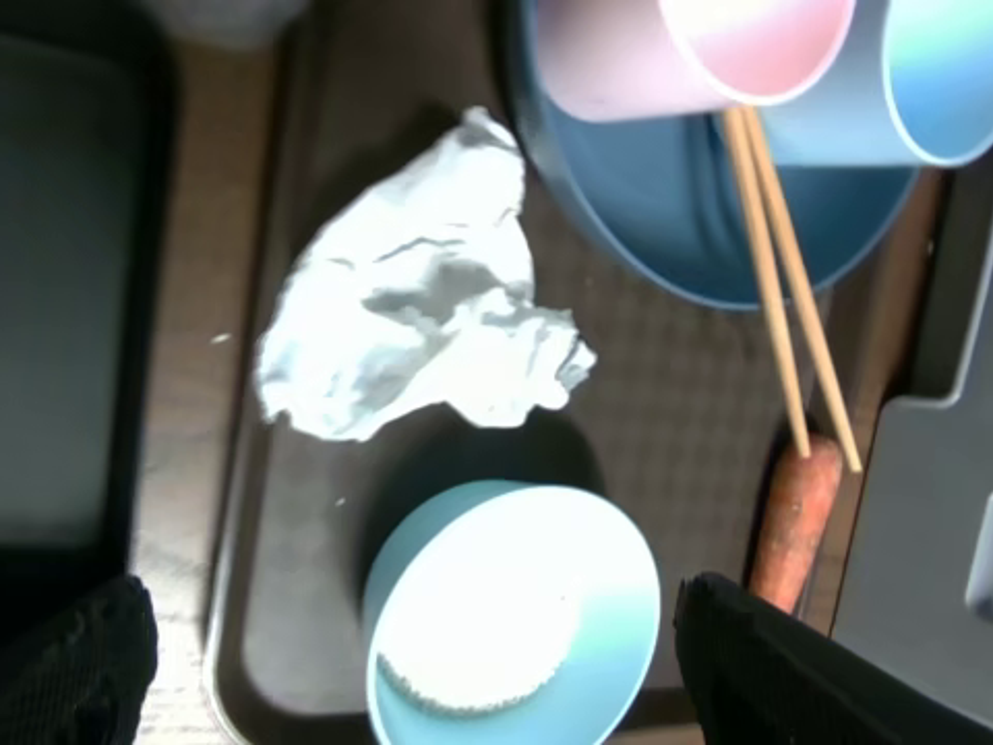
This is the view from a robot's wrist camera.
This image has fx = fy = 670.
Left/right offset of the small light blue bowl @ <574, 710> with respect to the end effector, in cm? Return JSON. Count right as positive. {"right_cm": 6.7}
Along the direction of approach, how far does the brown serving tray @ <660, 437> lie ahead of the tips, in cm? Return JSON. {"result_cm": 19.4}
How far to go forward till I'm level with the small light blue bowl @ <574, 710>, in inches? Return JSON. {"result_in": 4.4}
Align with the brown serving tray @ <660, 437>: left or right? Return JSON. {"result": "right"}
